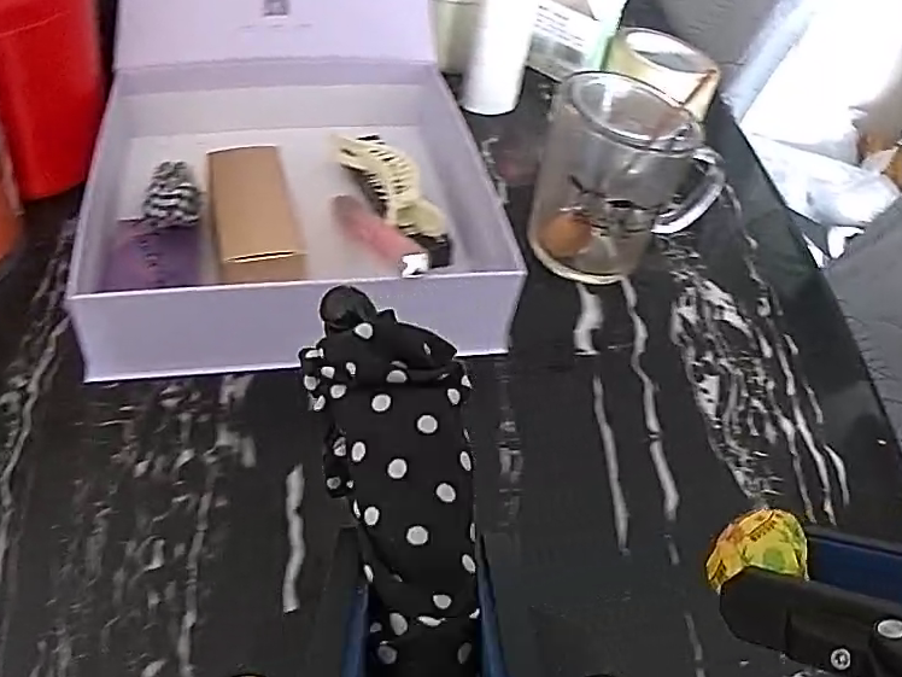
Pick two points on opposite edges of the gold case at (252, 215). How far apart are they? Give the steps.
Real span ≈ 4.9 cm
Opposite edges: (206, 226), (294, 207)
Apparent span = sqrt((294 - 206)^2 + (226 - 207)^2) = 90 px
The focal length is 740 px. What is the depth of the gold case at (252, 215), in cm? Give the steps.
Depth = focal length * real span / apparent span = 740 * 4.9 / 90 = 40.3 cm
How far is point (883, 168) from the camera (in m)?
1.77
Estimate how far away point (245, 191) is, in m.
0.40
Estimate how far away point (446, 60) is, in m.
0.58
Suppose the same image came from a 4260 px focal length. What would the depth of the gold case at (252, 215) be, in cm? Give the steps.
Depth = focal length * real span / apparent span = 4260 * 4.9 / 90 = 231.9 cm
